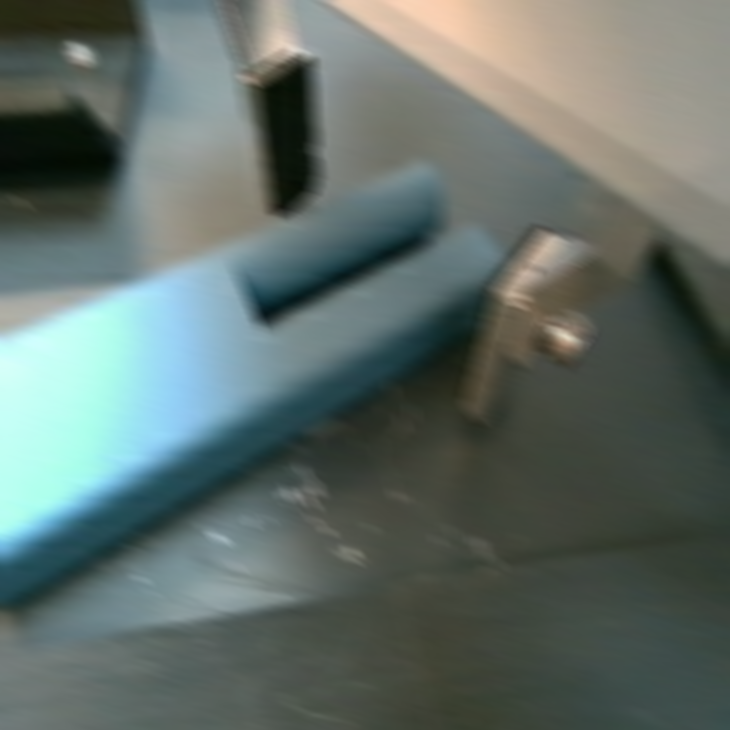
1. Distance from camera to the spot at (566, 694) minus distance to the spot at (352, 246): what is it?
-6.6 cm
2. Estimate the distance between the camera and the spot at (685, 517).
12.2 cm
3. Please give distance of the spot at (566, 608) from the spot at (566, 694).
2.1 cm
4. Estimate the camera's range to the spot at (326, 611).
9.7 cm
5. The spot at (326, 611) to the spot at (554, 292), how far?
7.3 cm
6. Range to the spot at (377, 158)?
19.3 cm
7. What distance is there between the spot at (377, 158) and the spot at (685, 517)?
14.7 cm
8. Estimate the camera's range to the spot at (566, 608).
9.4 cm
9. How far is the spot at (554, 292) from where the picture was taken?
9.9 cm
